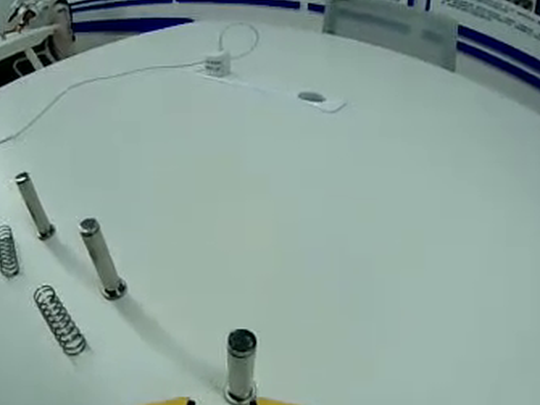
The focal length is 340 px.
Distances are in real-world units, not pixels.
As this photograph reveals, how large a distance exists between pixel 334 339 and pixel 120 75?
58.1cm

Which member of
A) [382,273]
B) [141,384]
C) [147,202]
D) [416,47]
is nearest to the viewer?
[141,384]

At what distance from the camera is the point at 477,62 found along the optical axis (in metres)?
1.637

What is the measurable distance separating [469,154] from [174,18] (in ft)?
9.853

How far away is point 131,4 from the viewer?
283.2 centimetres

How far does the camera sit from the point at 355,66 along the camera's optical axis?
0.657 m

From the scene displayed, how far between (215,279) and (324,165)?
172mm

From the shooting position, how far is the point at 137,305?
19.1 cm

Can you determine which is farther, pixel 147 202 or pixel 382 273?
pixel 147 202

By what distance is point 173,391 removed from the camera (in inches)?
5.96

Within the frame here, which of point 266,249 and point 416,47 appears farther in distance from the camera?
point 416,47

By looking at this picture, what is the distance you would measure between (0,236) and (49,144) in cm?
17.9

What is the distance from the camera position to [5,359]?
0.145 metres

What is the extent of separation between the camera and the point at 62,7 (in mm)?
1855

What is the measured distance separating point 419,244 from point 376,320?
0.089 m

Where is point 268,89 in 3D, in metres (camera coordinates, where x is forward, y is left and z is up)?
(0.493, -0.001, 0.170)

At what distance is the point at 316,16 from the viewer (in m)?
2.068

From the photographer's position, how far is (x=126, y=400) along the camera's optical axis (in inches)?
5.62

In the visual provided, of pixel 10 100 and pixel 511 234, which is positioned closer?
pixel 511 234

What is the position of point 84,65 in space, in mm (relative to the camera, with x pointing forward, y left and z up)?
(646, 406, 327)

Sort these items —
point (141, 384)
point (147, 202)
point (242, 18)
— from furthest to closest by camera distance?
1. point (242, 18)
2. point (147, 202)
3. point (141, 384)

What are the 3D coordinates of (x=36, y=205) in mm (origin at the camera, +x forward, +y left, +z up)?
(211, 173, 2)

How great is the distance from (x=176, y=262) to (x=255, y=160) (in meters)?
0.143
